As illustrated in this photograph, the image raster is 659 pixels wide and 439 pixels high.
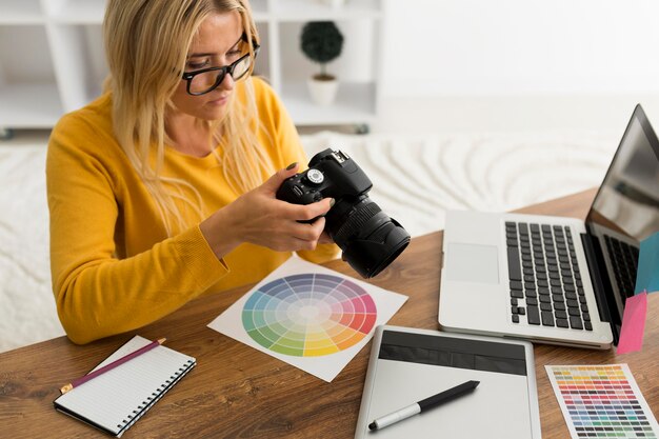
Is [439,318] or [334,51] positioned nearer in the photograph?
[439,318]

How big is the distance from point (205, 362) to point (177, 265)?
15 centimetres

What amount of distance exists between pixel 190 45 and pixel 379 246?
0.45 meters

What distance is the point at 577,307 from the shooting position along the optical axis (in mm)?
987

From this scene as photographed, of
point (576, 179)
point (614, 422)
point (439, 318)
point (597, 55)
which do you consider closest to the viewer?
point (614, 422)

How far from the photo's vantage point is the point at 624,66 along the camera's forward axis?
324 cm

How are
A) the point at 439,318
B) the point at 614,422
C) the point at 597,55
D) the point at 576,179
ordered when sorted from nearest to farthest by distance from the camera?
the point at 614,422
the point at 439,318
the point at 576,179
the point at 597,55

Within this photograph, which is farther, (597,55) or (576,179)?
(597,55)

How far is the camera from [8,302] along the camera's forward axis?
1895 mm

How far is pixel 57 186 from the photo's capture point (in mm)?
1061

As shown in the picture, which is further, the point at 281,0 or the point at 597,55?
the point at 597,55

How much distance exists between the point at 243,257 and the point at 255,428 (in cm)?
47

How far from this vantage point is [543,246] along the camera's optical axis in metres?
1.13

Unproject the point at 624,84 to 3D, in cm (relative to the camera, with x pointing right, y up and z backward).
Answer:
(151, 69, -326)

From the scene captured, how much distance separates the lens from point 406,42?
3084 millimetres

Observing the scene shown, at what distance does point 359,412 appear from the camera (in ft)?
2.72

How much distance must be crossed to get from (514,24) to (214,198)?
2332 millimetres

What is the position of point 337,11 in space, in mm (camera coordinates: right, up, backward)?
(32, 838, -2570)

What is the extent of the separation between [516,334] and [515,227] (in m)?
0.29

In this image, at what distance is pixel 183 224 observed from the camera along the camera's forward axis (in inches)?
46.8

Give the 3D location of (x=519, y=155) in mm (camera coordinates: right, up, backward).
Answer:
(775, 262, -2607)

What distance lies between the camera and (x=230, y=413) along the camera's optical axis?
2.75 ft

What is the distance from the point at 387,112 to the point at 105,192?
2.11 m
